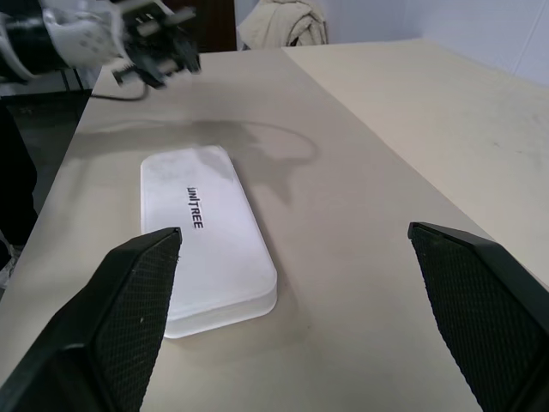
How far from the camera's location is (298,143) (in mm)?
412

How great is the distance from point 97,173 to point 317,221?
9.48 inches

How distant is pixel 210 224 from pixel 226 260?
1.56 inches

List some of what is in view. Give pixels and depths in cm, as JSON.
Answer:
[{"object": "case", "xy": [211, 232], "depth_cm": 25.1}]

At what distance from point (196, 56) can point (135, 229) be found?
0.524 ft

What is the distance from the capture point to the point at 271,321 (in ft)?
0.723

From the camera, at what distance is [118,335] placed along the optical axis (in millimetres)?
62

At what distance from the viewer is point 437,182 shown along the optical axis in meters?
0.358

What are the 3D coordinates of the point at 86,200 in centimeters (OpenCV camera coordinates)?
(-17.8, -0.5, 32.6)

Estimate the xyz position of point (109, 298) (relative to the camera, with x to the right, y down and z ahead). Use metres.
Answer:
(-0.029, 0.017, 0.061)

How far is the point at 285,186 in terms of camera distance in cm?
33.8

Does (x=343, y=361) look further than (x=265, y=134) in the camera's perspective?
No

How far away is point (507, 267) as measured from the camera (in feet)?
0.224

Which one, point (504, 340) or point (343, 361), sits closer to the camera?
point (504, 340)

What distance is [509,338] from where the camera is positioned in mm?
62

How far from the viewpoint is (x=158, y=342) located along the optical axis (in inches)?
3.23

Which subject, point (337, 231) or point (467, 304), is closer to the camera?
point (467, 304)

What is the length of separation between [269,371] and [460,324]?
14.3 cm
